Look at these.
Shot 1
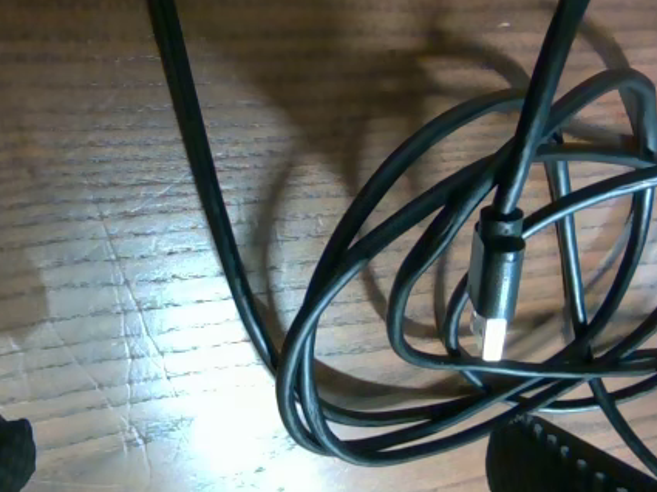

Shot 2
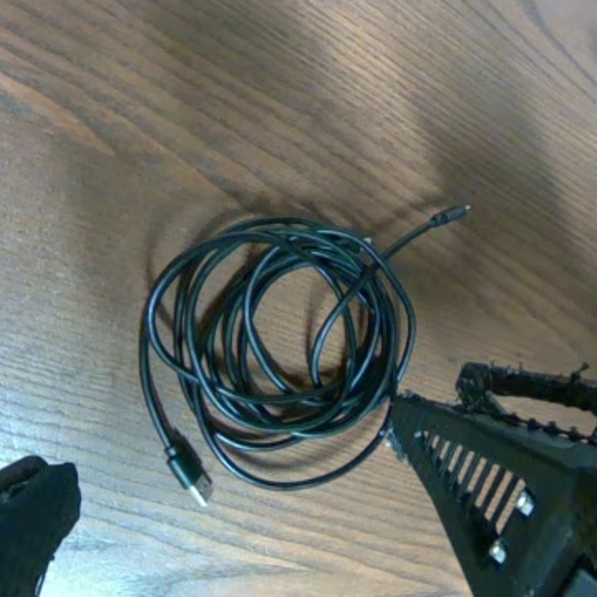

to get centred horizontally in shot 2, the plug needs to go right.
